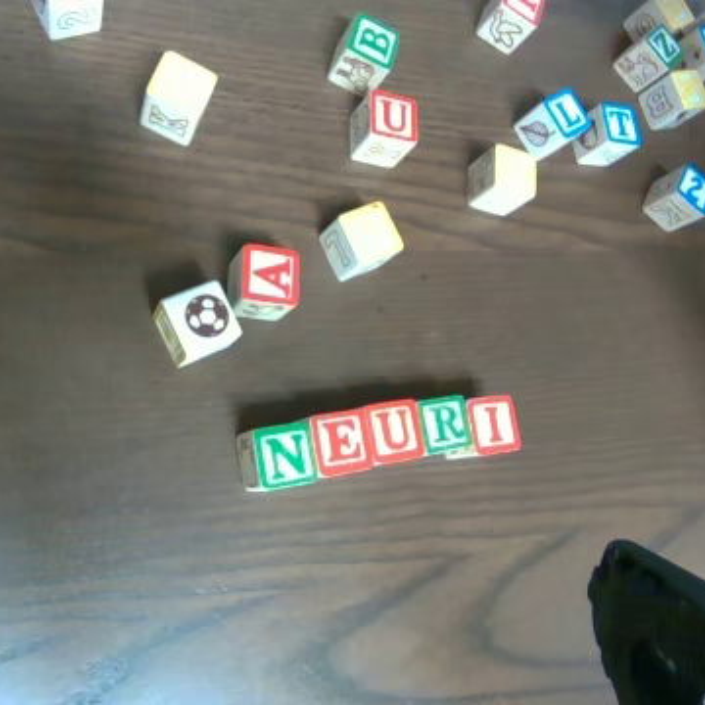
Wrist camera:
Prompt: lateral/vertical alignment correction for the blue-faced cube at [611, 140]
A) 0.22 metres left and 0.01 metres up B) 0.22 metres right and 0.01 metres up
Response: B

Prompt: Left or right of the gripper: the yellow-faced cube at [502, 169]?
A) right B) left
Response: A

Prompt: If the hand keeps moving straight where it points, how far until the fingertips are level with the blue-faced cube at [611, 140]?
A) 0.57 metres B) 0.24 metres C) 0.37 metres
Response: C

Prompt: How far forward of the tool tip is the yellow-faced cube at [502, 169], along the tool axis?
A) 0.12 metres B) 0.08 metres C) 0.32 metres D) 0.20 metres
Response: C

